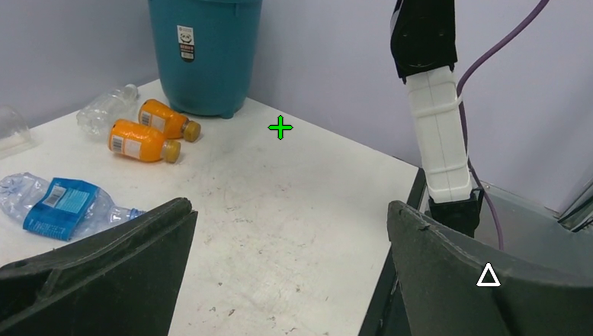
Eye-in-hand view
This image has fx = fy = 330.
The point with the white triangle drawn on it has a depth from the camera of 7cm.
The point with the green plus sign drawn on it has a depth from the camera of 79cm.
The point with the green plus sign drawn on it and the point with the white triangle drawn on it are 73cm apart.
